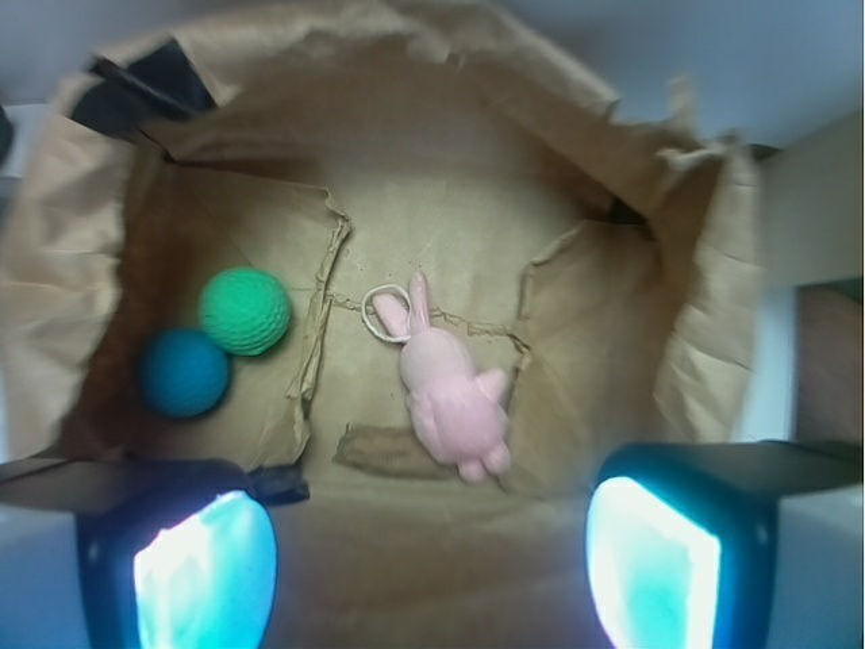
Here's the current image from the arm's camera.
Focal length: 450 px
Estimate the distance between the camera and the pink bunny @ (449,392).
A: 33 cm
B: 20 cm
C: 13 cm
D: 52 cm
B
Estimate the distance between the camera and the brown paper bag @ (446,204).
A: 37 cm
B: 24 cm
B
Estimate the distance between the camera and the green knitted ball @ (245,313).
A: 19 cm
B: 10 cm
A
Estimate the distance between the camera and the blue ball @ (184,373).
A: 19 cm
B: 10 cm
A
